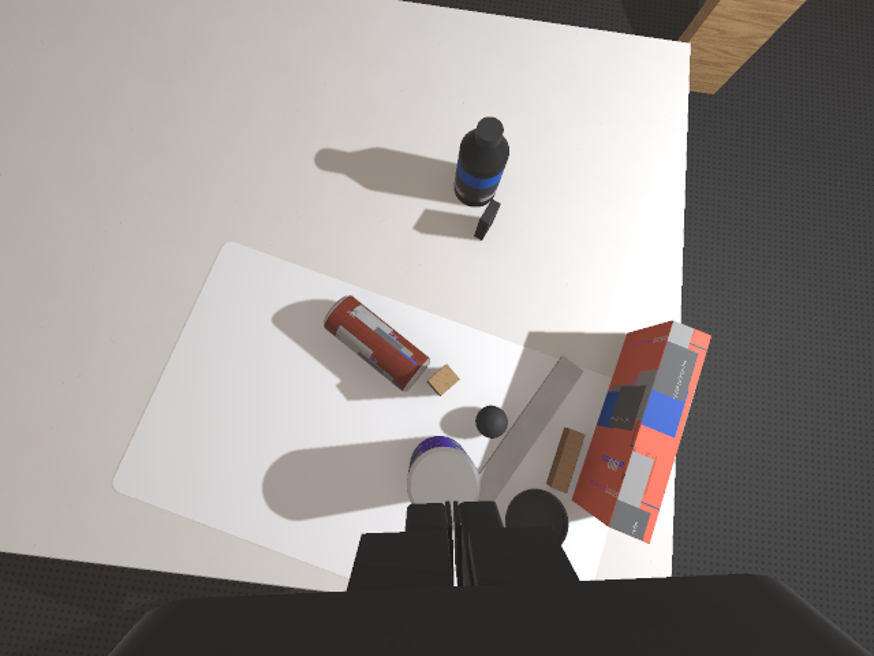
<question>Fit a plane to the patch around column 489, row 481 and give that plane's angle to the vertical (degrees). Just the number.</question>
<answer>90</answer>
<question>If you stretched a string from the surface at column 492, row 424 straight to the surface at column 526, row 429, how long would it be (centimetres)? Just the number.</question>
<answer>6.1</answer>
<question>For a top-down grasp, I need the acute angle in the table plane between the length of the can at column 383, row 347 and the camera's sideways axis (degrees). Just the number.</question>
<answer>39</answer>
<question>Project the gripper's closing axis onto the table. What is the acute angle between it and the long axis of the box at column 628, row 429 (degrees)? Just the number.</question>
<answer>66</answer>
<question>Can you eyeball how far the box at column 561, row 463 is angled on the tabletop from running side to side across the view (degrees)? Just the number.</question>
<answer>69</answer>
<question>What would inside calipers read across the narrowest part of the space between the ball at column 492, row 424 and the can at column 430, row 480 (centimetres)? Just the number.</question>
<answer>2.8</answer>
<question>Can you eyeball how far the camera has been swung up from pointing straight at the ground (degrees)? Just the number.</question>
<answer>9</answer>
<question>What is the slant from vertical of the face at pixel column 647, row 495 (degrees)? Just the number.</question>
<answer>90</answer>
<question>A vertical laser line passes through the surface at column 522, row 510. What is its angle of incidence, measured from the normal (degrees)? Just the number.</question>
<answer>0</answer>
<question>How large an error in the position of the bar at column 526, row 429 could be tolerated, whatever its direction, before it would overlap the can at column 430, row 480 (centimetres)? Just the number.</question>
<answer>0.9</answer>
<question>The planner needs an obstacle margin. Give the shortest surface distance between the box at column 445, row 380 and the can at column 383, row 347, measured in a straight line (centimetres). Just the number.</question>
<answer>1.1</answer>
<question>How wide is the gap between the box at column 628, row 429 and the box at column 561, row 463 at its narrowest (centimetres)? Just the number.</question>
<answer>1.7</answer>
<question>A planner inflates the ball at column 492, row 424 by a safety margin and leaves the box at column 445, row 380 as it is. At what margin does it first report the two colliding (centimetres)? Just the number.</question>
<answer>4.7</answer>
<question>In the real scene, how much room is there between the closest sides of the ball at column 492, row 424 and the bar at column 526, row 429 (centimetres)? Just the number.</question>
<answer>1.2</answer>
